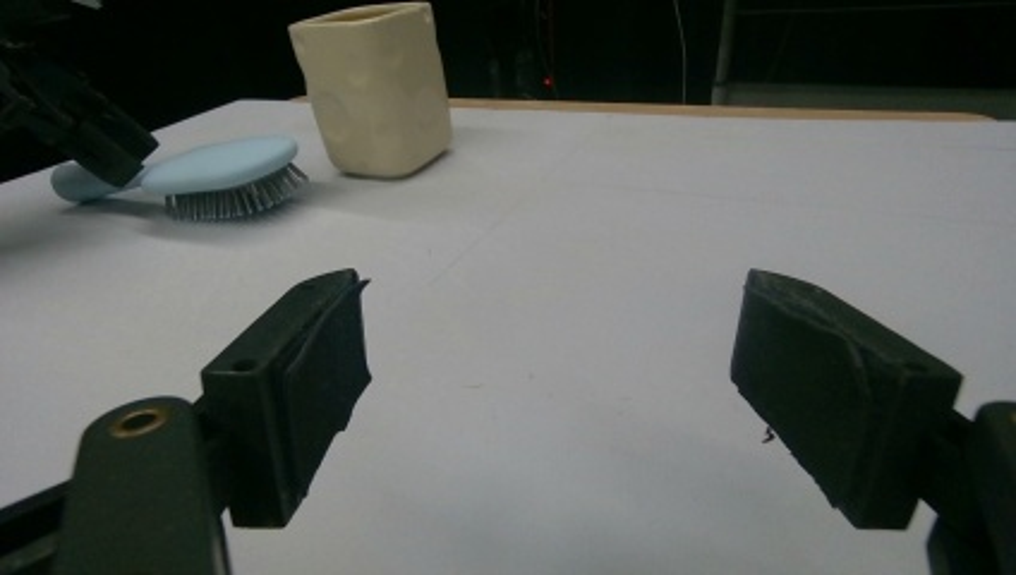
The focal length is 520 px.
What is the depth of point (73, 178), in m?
0.399
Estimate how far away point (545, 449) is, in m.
0.172
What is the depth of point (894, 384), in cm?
6.6
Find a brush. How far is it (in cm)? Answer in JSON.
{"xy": [226, 180], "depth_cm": 32.4}
